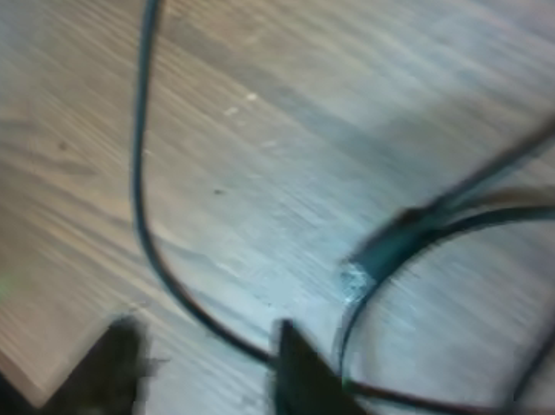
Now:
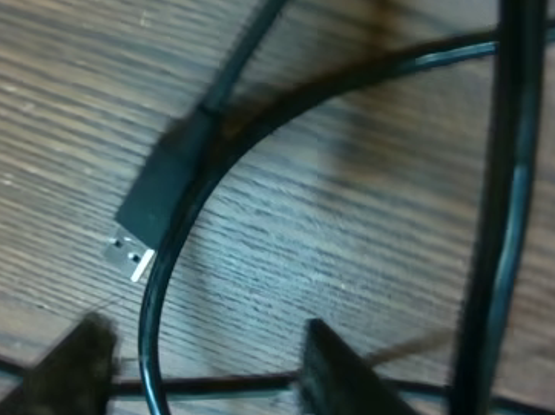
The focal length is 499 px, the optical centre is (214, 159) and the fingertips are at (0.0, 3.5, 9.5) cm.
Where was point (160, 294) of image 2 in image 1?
[354, 316]
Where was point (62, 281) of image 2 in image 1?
[284, 285]
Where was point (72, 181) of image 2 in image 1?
[320, 225]
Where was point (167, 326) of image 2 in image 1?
[348, 339]
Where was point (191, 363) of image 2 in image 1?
[355, 370]
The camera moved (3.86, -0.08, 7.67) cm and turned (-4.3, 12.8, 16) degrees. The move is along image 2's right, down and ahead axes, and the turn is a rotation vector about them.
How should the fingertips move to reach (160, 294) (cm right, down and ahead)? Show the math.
Match in image 1: (354, 316)
Lens distortion: small
Without the rotation = (354, 316) rotated by (4.3, -12.8, -16) degrees = (269, 244)
Parallax in x = 269 - 160 = 109 px
Pixels from centre = 269 - 214 = 55 px
Depth = (focal length · move right - pixels from centre · move ahead) / parallax = (499 · 3.86 - 55 · 7.67) / 109 = (1926.14 - 421.85) / 109 = 1504.29 / 109 = 13.8 cm
Right of the camera = (x - centre x) · depth / focal length = (160 - 214) · 13.8 / 499 = -1.5 cm
Down from the camera = (y - centre y) · depth / focal length = (294 - 159) · 13.8 / 499 = 3.7 cm
From the fingertips = (right, down, depth) - fingertips = (-1.5, 3.7, 13.8) - (0.0, 3.5, 9.5) = (-1.5, 0.2, 4.3) cm
Between the fingers? no
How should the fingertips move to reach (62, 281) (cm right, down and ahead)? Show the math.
Match in image 1: (284, 285)
Lens distortion: small
Without the rotation = (284, 285) rotated by (4.3, -12.8, -16) degrees = (199, 237)
Parallax in x = 199 - 62 = 137 px
Pixels from centre = 199 - 214 = -15 px
Depth = (focal length · move right - pixels from centre · move ahead) / parallax = (499 · 3.86 - (-15) · 7.67) / 137 = (1926.14 - (-115.05)) / 137 = 2041.19 / 137 = 14.9 cm
Right of the camera = (x - centre x) · depth / focal length = (62 - 214) · 14.9 / 499 = -4.5 cm
Down from the camera = (y - centre y) · depth / focal length = (281 - 159) · 14.9 / 499 = 3.6 cm
From the fingertips = (right, down, depth) - fingertips = (-4.5, 3.6, 14.9) - (0.0, 3.5, 9.5) = (-4.5, 0.1, 5.4) cm
Between the fingers? no
